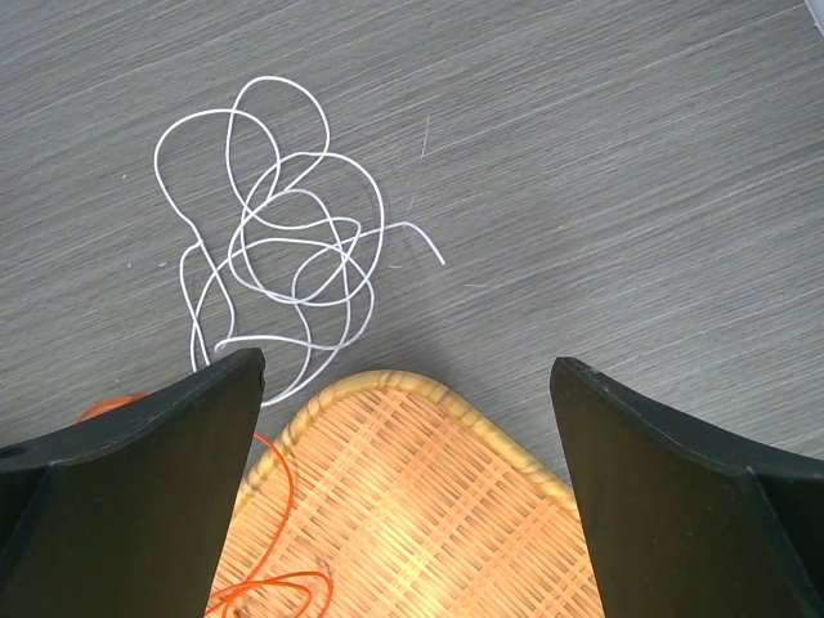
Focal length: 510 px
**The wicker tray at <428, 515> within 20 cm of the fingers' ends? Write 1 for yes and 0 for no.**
1

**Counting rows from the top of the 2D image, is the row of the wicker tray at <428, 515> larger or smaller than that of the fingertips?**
larger

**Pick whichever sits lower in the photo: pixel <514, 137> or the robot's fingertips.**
the robot's fingertips

